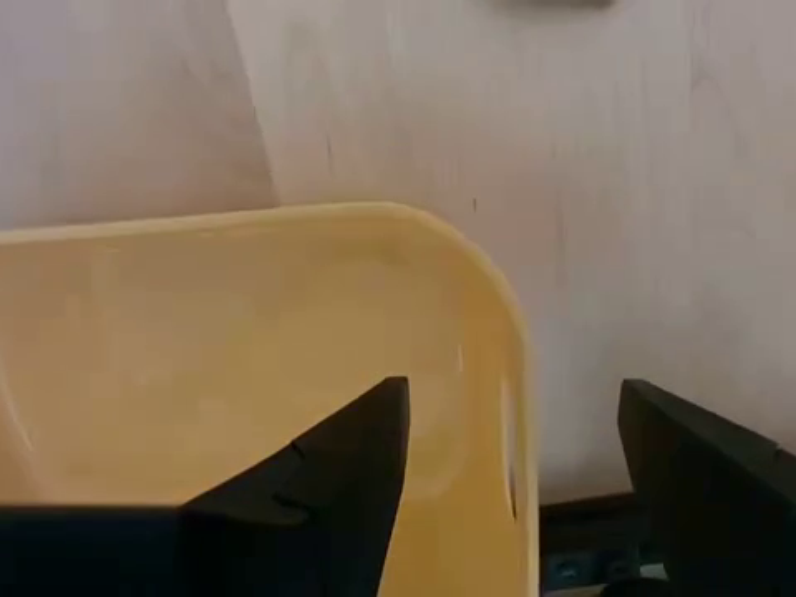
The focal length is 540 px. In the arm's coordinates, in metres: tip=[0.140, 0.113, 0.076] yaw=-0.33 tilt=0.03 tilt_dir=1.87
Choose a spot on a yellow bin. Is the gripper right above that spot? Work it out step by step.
Yellow bin: pixel (153, 342)
Going straight down, the gripper lands at: (503, 278)
Gap right in the image ≈ -0.127 m
Gap up in the image ≈ -0.024 m
Image right, in the arm's axes = (cos(yaw), sin(yaw)) = (cos(-0.33), sin(-0.33)) = (0.946, -0.324)
Image up, in the arm's axes = (-sin(yaw), cos(yaw)) = (0.324, 0.946)
Move = gap right × image right + gap up × image up = -0.127 × (0.946, -0.324) + (-0.024) × (0.324, 0.946) = (-0.128, 0.018) m
Goal = tip + move = (0.140, 0.113) + (-0.128, 0.018) = (0.012, 0.131) m
Length of the move = √((-0.128)² + 0.018²) = 0.129 m
Lined up (within 0.02 m)? 0.129 ≥ 0.02, so no
